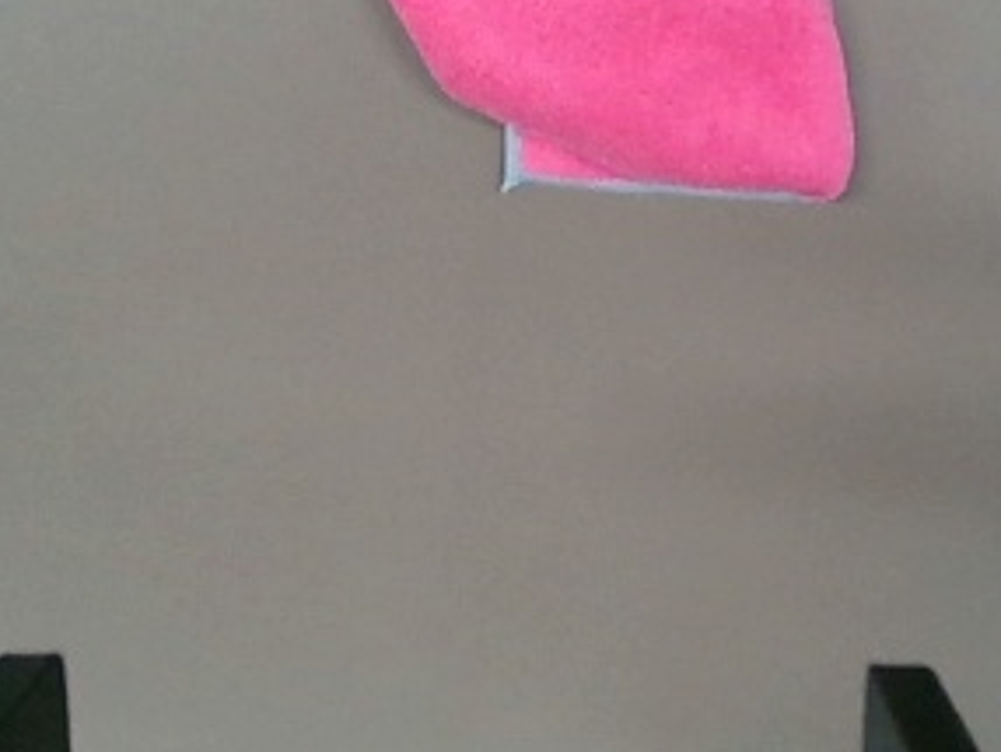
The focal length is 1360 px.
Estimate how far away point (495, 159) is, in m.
0.551
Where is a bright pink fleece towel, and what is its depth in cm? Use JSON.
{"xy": [649, 36], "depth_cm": 51.1}
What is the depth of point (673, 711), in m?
0.603
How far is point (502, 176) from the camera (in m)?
0.552
